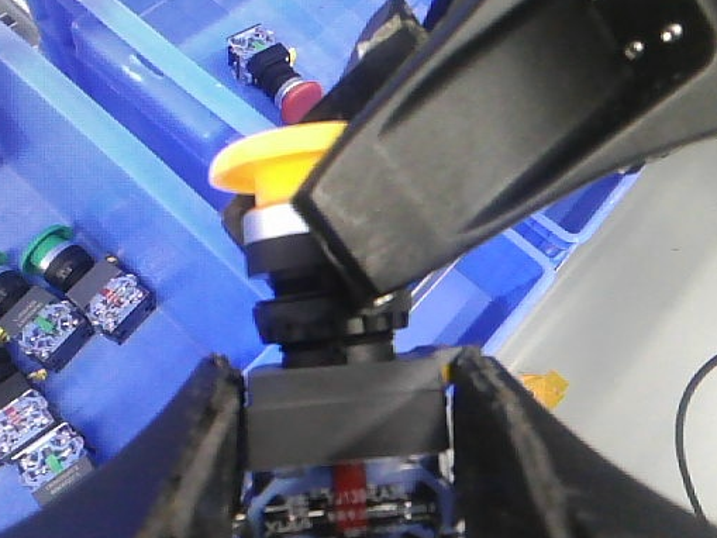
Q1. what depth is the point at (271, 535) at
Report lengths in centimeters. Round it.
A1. 11 cm

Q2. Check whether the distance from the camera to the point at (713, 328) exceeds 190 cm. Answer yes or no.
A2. No

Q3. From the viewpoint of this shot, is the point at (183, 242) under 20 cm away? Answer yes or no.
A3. No

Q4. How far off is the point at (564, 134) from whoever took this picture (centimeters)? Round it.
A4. 11 cm

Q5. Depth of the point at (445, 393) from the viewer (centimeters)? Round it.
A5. 12 cm

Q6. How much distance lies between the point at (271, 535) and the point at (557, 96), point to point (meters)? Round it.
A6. 0.08 m

